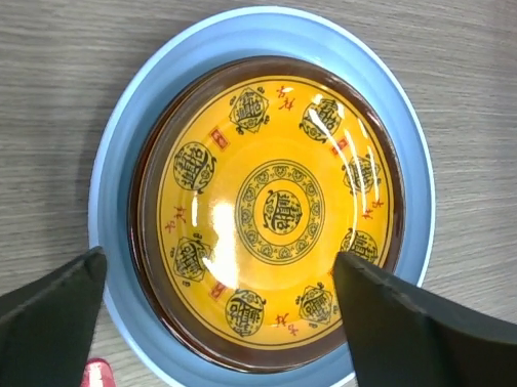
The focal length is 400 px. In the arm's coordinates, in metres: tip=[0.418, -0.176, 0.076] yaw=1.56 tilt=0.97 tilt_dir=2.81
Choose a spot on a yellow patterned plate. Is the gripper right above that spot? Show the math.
Yellow patterned plate: pixel (267, 171)
Spot straight below the gripper: (187, 250)
Offset right in the picture ≈ 0.042 m
Offset up in the picture ≈ 0.038 m
Picture right, in the arm's axes = (cos(yaw), sin(yaw)) = (cos(1.56), sin(1.56)) = (0.011, 1.000)
Picture up, in the arm's axes = (-sin(yaw), cos(yaw)) = (-1.000, 0.011)
Move = offset right × picture right + offset up × picture up = 0.042 × (0.011, 1.000) + 0.038 × (-1.000, 0.011) = (-0.038, 0.042) m
New position = tip + move = (0.418, -0.176) + (-0.038, 0.042) = (0.380, -0.134) m
Length of the move = √((-0.038)² + 0.042²) = 0.057 m
Lined up (within 0.02 m)? 0.057 ≥ 0.02, so no
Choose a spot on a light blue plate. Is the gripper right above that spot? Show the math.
Light blue plate: pixel (248, 32)
Spot straight below the gripper: (187, 250)
Offset right in the picture ≈ 0.027 m
Offset up in the picture ≈ 0.103 m
Picture right, in the arm's axes = (cos(yaw), sin(yaw)) = (cos(1.56), sin(1.56)) = (0.011, 1.000)
Picture up, in the arm's axes = (-sin(yaw), cos(yaw)) = (-1.000, 0.011)
Move = offset right × picture right + offset up × picture up = 0.027 × (0.011, 1.000) + 0.103 × (-1.000, 0.011) = (-0.103, 0.028) m
New position = tip + move = (0.418, -0.176) + (-0.103, 0.028) = (0.315, -0.148) m
Length of the move = √((-0.103)² + 0.028²) = 0.107 m
Lined up (within 0.02 m)? 0.107 ≥ 0.02, so no
